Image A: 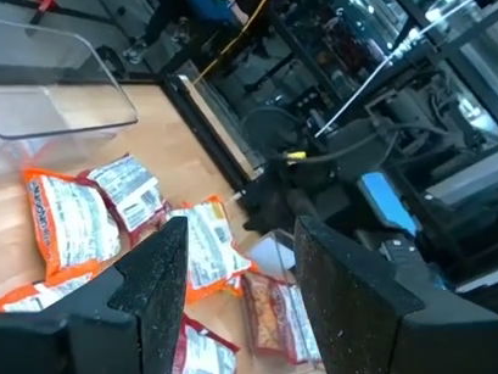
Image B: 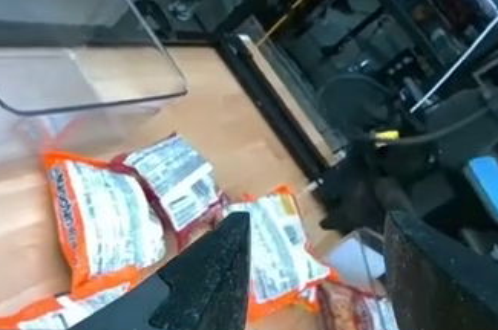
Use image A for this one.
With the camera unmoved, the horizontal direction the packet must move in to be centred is right.
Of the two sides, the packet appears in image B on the left.
